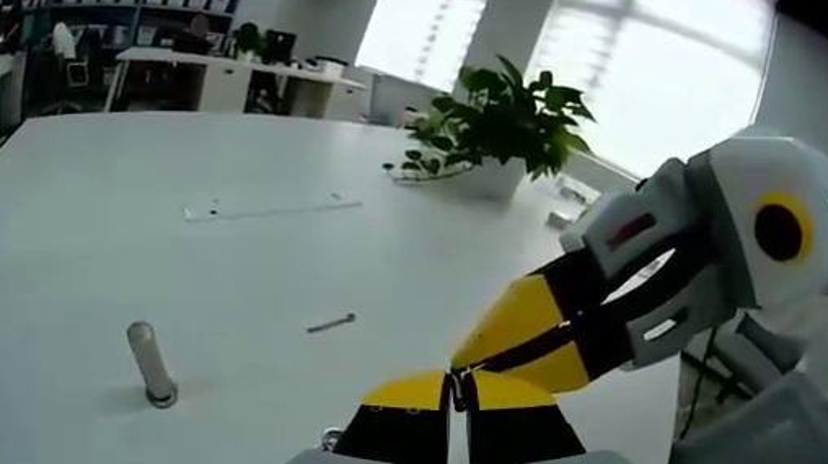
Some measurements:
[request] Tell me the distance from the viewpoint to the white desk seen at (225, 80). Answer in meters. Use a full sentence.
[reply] The distance from the camera to the white desk seen at (225, 80) comes out to 2.108 meters.
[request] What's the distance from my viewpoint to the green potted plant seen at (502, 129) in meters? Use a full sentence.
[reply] The green potted plant seen at (502, 129) sits 0.817 meters from the camera.
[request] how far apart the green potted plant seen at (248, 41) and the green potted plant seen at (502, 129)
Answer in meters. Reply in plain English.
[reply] Straight-line distance, the green potted plant seen at (248, 41) to the green potted plant seen at (502, 129): 2.966 meters.
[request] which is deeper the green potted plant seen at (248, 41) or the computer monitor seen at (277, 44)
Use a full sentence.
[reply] Seen from the camera, of the green potted plant seen at (248, 41) and the computer monitor seen at (277, 44) the further one is the computer monitor.
